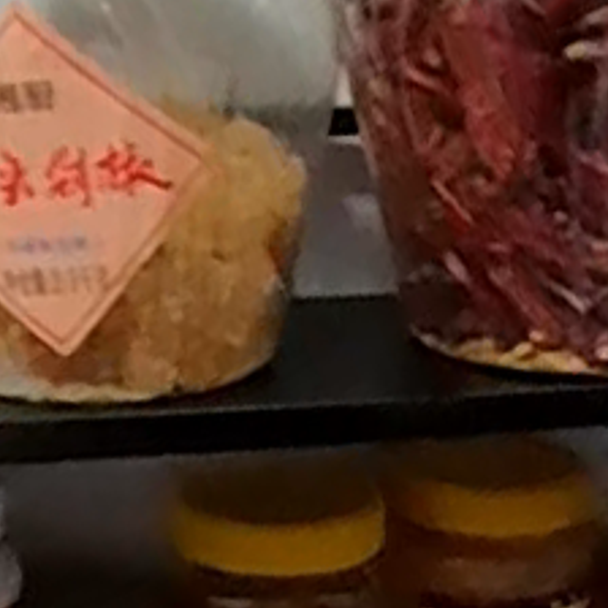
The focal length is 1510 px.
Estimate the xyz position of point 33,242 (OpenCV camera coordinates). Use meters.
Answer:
(-0.069, -0.016, 0.382)

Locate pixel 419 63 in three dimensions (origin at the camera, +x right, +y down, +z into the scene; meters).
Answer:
(0.033, -0.068, 0.424)

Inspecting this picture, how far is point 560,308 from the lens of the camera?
42.8 centimetres

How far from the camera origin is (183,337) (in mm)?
403

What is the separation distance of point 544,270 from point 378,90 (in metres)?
0.071

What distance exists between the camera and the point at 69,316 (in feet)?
1.269

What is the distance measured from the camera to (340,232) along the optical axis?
585mm

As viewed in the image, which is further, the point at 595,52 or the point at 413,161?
the point at 413,161

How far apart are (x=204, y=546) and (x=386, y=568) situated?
6.4cm

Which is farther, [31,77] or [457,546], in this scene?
[457,546]

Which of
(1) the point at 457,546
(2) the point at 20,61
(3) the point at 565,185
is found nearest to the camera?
(2) the point at 20,61

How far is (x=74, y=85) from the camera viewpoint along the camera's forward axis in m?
0.369

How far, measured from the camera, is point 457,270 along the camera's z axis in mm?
432

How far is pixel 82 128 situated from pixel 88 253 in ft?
0.104

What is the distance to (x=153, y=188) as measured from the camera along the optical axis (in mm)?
378

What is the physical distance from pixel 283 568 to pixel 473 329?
0.112 meters

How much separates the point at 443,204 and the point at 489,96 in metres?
0.036

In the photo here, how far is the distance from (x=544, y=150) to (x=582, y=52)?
3.0 centimetres

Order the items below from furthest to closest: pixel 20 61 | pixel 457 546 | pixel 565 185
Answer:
pixel 457 546, pixel 565 185, pixel 20 61

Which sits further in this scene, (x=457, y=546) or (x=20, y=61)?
(x=457, y=546)

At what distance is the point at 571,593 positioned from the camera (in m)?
0.532

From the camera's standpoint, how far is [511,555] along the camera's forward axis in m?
0.528

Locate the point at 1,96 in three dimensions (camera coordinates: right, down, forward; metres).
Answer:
(-0.075, -0.051, 0.369)
